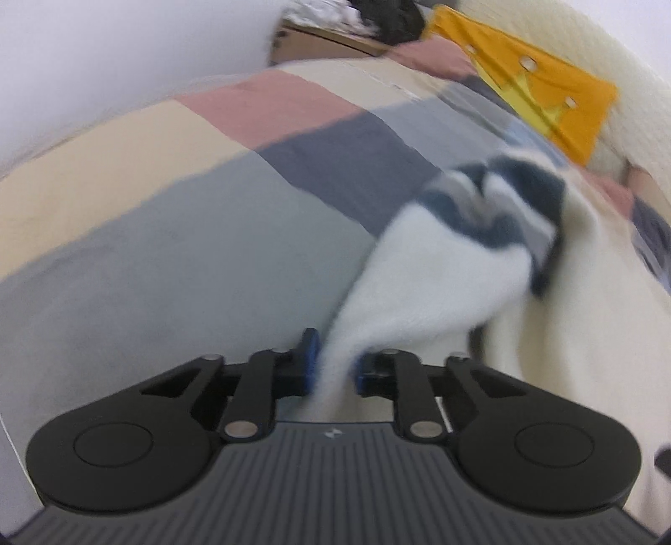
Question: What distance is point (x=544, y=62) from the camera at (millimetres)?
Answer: 624 mm.

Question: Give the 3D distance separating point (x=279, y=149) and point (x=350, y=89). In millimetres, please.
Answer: 222 mm.

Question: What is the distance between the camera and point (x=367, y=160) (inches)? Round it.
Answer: 11 in.

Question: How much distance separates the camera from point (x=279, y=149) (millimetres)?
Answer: 249 mm.

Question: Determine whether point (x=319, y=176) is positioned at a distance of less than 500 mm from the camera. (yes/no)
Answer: Yes.

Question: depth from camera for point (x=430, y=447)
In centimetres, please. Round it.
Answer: 5 cm.

